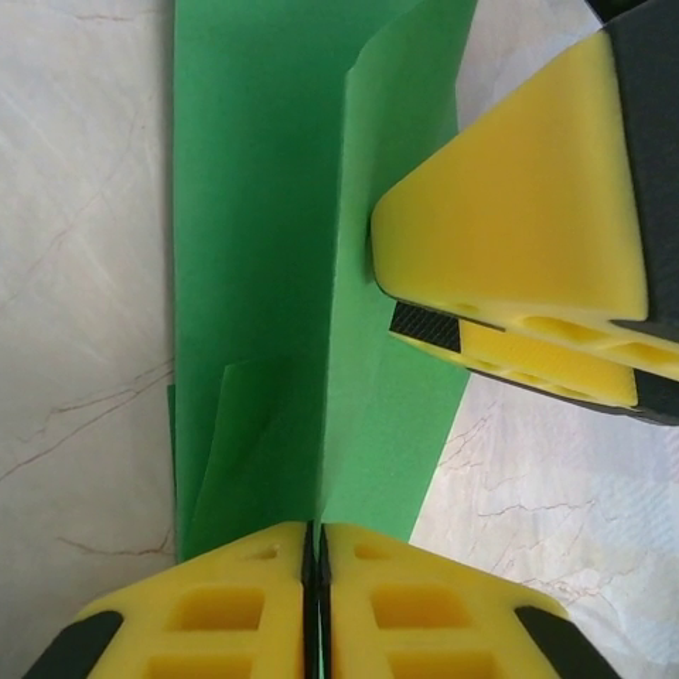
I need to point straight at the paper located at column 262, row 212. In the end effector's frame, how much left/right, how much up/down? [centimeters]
left by 1, up by 5
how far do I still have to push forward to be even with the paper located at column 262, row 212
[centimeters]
3
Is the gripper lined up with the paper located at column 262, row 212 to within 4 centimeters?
No
